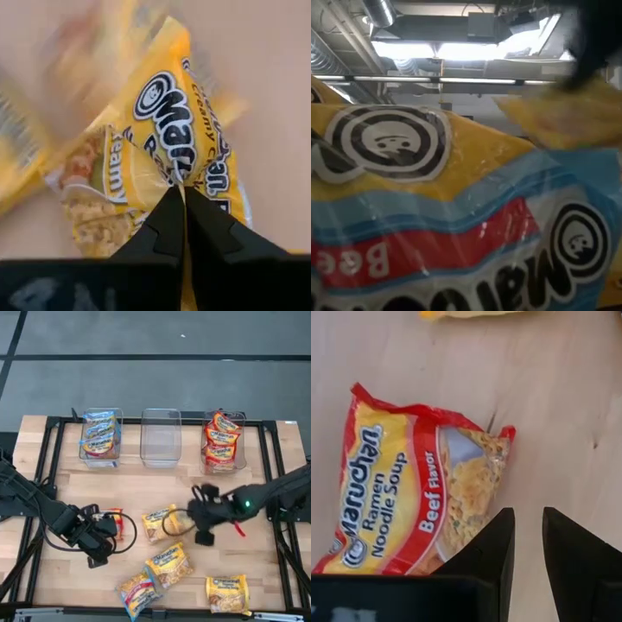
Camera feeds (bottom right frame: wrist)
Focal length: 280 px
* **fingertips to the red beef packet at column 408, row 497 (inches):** 4.0
